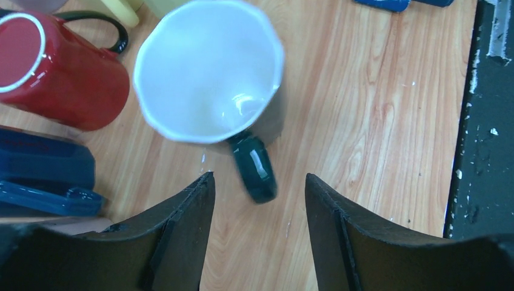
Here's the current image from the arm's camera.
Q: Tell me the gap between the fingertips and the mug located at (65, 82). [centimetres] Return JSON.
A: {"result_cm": 19.1}
